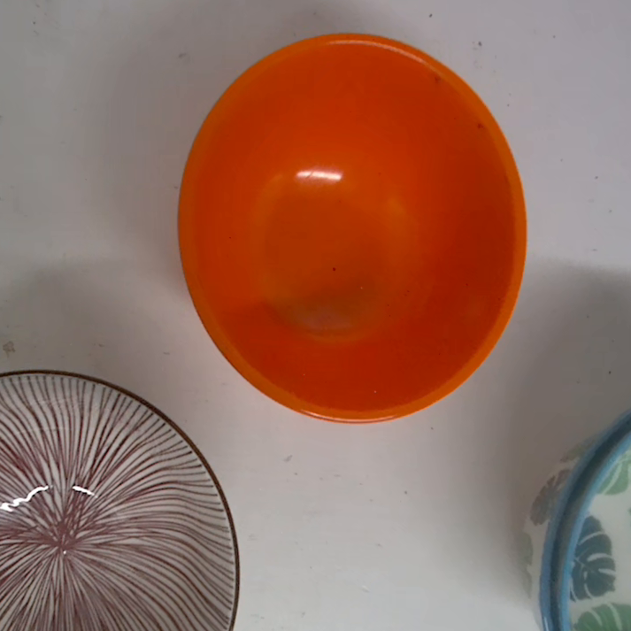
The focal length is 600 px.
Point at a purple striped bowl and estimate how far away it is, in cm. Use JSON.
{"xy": [34, 580], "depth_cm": 21.4}
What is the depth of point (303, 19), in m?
0.237
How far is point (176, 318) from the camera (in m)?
0.234
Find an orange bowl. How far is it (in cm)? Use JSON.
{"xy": [354, 225], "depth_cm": 23.0}
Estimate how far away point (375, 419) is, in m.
0.187
